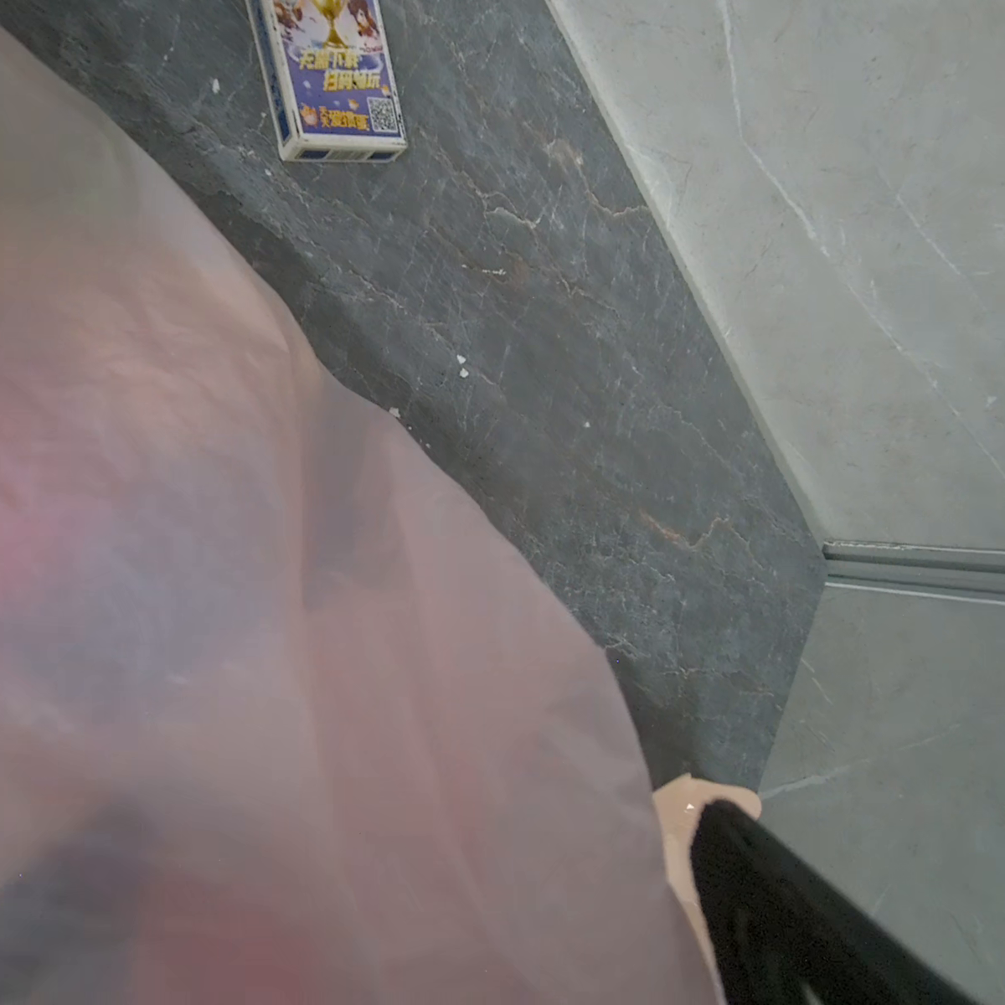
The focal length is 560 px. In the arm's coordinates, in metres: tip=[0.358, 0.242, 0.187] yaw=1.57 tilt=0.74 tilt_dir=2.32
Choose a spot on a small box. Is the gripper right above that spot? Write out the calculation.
Small box: at (322, 43)
Spot straight below the gripper: (185, 635)
Error right in the image ≈ 0.052 m
Error up in the image ≈ 0.244 m
Image right, in the arm's axes = (cos(yaw), sin(yaw)) = (cos(1.57), sin(1.57)) = (0.001, 1.000)
Image up, in the arm's axes = (-sin(yaw), cos(yaw)) = (-1.000, 0.001)
Move = error right × image right + error up × image up = 0.052 × (0.001, 1.000) + 0.244 × (-1.000, 0.001) = (-0.244, 0.052) m
Target = tip + move = (0.358, 0.242) + (-0.244, 0.052) = (0.114, 0.294) m
Distance to move = √((-0.244)² + 0.052²) = 0.249 m
Lined up (within 0.02 m)? 0.249 ≥ 0.02, so no
